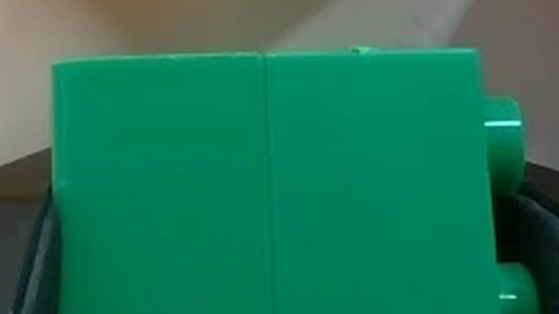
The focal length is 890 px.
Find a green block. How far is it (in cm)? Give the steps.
Location: (160, 135)
Edges: (61, 240), (270, 237)
Size in the image = sqrt((270 - 61)^2 + (240 - 237)^2) = 209 px
True size: about 1.9 cm
Distance from the camera = focal length * true size / size in the image = 890 * 1.9 / 209 = 8.1 cm
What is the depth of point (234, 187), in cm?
7.9
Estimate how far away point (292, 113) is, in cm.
8.0
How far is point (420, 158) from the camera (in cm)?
7.9
